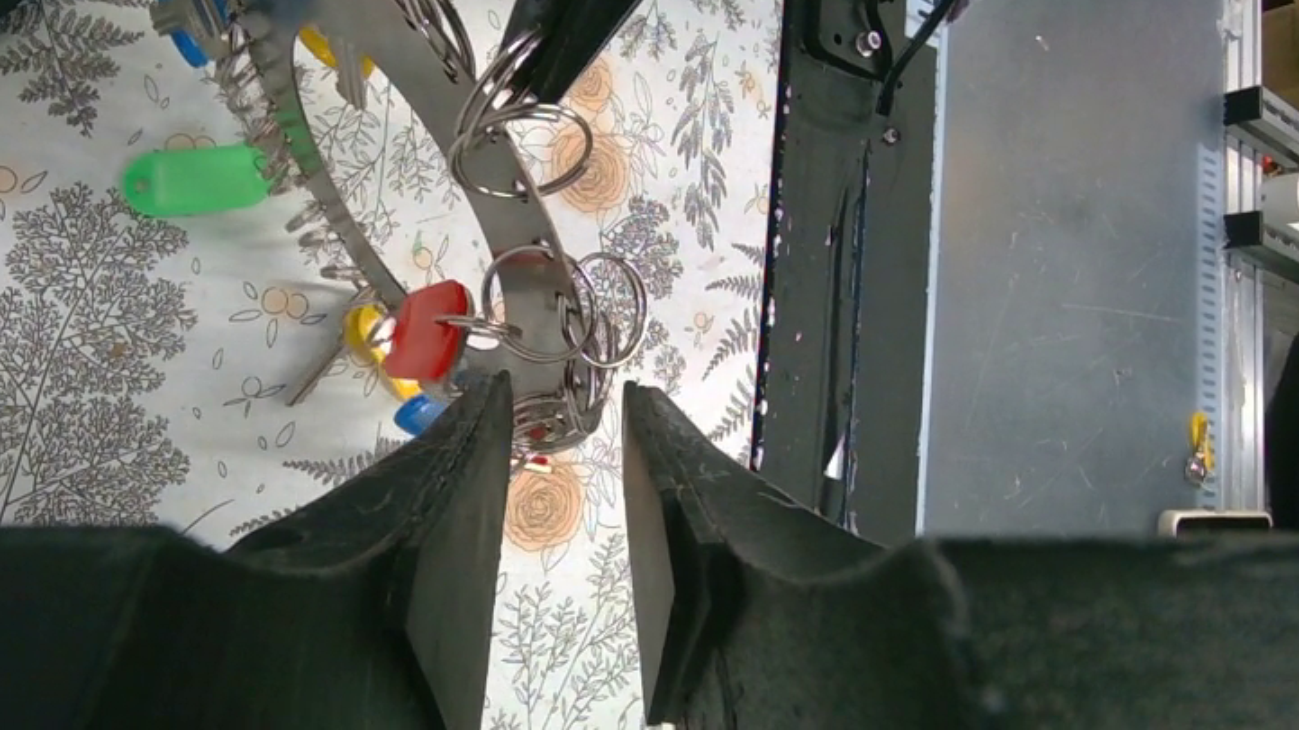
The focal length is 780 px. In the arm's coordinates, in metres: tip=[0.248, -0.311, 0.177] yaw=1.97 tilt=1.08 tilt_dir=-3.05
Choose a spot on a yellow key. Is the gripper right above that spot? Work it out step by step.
Yellow key: pixel (363, 316)
Where the gripper would land: (551, 403)
Offset right in the picture ≈ -0.002 m
Offset up in the picture ≈ 0.032 m
Picture right, in the arm's axes = (cos(yaw), sin(yaw)) = (cos(1.97), sin(1.97)) = (-0.389, 0.921)
Picture up, in the arm's axes = (-sin(yaw), cos(yaw)) = (-0.921, -0.389)
Move = offset right × picture right + offset up × picture up = -0.002 × (-0.389, 0.921) + 0.032 × (-0.921, -0.389) = (-0.029, -0.014) m
New position = tip + move = (0.248, -0.311) + (-0.029, -0.014) = (0.219, -0.325) m
Distance to move = √((-0.029)² + (-0.014)²) = 0.032 m
Lined up (within 0.02 m)? 0.032 ≥ 0.02, so no
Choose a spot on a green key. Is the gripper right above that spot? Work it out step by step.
Green key: pixel (177, 181)
Where the gripper would land: (551, 403)
Offset right in the picture ≈ -0.067 m
Offset up in the picture ≈ 0.074 m
Picture right, in the arm's axes = (cos(yaw), sin(yaw)) = (cos(1.97), sin(1.97)) = (-0.389, 0.921)
Picture up, in the arm's axes = (-sin(yaw), cos(yaw)) = (-0.921, -0.389)
Move = offset right × picture right + offset up × picture up = -0.067 × (-0.389, 0.921) + 0.074 × (-0.921, -0.389) = (-0.042, -0.090) m
New position = tip + move = (0.248, -0.311) + (-0.042, -0.090) = (0.206, -0.401) m
Distance to move = √((-0.042)² + (-0.090)²) = 0.099 m
Lined up (within 0.02 m)? 0.099 ≥ 0.02, so no
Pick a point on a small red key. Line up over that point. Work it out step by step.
Small red key: pixel (427, 341)
Where the gripper would land: (551, 403)
Offset right in the picture ≈ -0.020 m
Offset up in the picture ≈ 0.013 m
Picture right, in the arm's axes = (cos(yaw), sin(yaw)) = (cos(1.97), sin(1.97)) = (-0.389, 0.921)
Picture up, in the arm's axes = (-sin(yaw), cos(yaw)) = (-0.921, -0.389)
Move = offset right × picture right + offset up × picture up = -0.020 × (-0.389, 0.921) + 0.013 × (-0.921, -0.389) = (-0.004, -0.023) m
New position = tip + move = (0.248, -0.311) + (-0.004, -0.023) = (0.244, -0.334) m
Distance to move = √((-0.004)² + (-0.023)²) = 0.023 m
Lined up before the move (within 0.02 m)? 0.023 ≥ 0.02, so no
